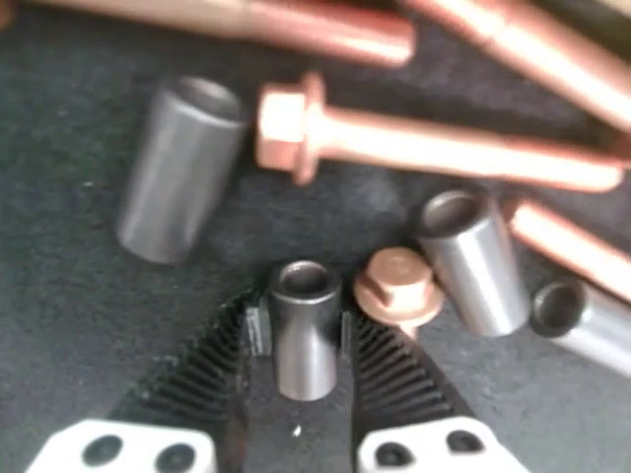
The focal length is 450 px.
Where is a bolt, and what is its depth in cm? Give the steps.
Position in the image: (397, 295)
Opposite edges: (369, 261), (429, 321)
Size in the image = sqrt((429 - 369)^2 + (321 - 261)^2) = 85 px
Actual size ≈ 2.0 cm
Depth = focal length * actual size / size in the image = 450 * 2.0 / 85 = 10.6 cm
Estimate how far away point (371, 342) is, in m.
0.105
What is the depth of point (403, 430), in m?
0.078
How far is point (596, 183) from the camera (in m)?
0.089
